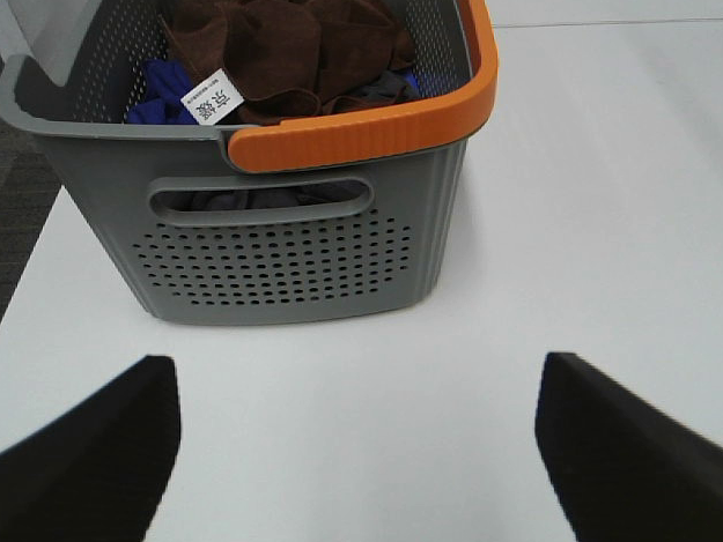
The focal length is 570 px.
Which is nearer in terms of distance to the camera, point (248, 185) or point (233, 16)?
point (248, 185)

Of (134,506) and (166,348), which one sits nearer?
(134,506)

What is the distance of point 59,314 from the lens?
0.432 metres

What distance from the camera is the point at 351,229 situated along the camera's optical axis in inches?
13.28

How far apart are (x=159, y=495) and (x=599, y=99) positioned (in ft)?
1.969

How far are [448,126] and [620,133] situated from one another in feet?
1.160

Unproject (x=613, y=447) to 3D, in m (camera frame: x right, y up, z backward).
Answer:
(0.040, -0.028, -0.093)

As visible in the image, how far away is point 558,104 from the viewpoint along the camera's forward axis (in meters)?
0.588

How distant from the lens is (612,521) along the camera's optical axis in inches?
3.71

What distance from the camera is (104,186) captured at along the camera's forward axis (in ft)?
0.982

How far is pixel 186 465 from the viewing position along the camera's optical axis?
1.188 ft

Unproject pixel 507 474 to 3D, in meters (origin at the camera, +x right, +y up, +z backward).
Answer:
(0.089, -0.124, -0.358)

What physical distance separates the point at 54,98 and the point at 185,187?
120mm

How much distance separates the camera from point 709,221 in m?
0.485

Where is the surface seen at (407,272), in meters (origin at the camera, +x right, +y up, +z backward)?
(0.031, -0.001, -0.387)

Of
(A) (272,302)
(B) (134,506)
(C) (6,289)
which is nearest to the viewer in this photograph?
(B) (134,506)

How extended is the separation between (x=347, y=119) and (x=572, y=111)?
395 millimetres

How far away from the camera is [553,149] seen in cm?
54.4

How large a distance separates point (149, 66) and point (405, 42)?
0.746ft

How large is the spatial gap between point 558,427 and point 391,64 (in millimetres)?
460

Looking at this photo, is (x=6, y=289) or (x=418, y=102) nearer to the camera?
(x=418, y=102)

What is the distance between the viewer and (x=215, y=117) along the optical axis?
0.380 m

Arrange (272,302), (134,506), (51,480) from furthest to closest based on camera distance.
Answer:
(272,302) > (134,506) > (51,480)
